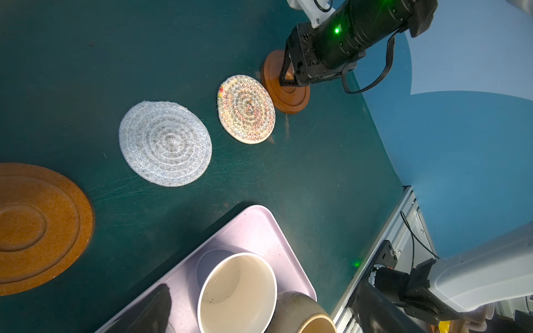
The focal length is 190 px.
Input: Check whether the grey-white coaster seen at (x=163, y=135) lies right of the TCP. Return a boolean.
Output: false
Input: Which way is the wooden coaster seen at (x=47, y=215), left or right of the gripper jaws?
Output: Confirmed: left.
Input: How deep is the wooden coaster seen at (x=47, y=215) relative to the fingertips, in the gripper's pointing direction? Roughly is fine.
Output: 3 inches forward.
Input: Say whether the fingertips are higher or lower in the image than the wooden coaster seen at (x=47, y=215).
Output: In the image, the fingertips appear lower than the wooden coaster seen at (x=47, y=215).
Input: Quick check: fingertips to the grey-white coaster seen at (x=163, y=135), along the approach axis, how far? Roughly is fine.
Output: 7 inches or so.
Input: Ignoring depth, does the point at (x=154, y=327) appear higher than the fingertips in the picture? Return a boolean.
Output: False.
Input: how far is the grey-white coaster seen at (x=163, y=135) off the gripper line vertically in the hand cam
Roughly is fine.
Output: That's 1 inch up, gripper frame.
